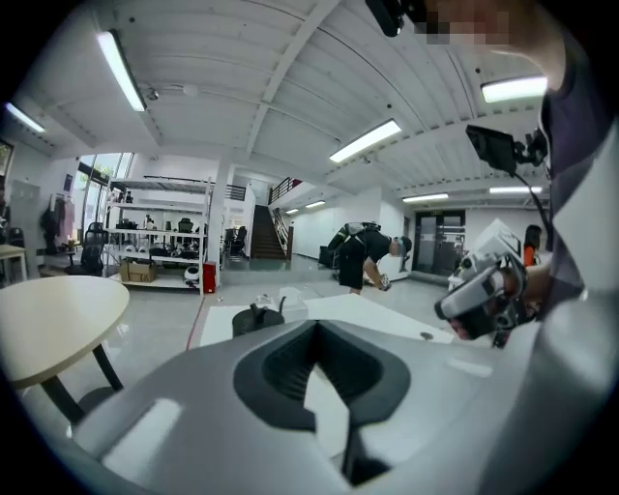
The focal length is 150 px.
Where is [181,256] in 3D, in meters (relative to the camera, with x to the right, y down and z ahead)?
(-2.185, 0.175, 1.946)

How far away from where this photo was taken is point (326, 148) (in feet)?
8.08

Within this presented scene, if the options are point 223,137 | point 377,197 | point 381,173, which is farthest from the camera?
point 377,197

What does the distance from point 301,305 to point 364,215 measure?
391.6cm

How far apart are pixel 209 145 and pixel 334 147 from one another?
8.139 ft

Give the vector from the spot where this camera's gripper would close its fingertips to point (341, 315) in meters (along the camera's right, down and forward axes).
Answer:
(0.123, 0.259, 0.501)

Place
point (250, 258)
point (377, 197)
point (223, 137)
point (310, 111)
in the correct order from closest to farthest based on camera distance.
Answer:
point (310, 111) < point (223, 137) < point (377, 197) < point (250, 258)

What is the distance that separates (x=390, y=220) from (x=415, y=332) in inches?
156.39

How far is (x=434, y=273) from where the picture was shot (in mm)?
4167

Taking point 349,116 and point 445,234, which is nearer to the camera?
point 349,116

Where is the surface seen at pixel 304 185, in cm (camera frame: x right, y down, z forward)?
(-27.6, -202.4, 460.1)

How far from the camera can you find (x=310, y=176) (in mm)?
3476

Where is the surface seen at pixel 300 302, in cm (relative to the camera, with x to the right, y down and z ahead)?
(-5.0, 22.9, 57.2)

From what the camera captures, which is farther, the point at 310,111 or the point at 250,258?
the point at 250,258

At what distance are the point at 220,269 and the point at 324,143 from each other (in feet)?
10.83

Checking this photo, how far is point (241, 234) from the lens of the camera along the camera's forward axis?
486.5 cm

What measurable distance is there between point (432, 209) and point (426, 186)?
1.68 m

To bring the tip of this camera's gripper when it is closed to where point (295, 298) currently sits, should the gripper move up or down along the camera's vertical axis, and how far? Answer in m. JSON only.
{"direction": "down", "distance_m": 0.156}

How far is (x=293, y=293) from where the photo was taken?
0.56 meters

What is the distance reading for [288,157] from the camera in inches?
113.16

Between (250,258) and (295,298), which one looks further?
(250,258)

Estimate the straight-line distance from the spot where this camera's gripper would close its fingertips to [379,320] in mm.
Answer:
605

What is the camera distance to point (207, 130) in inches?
71.25

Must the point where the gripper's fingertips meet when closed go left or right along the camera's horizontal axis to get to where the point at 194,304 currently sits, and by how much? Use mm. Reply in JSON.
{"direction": "left", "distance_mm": 1777}

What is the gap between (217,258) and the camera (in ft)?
8.48

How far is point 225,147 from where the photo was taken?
7.833 feet

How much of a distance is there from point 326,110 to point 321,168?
1.76m
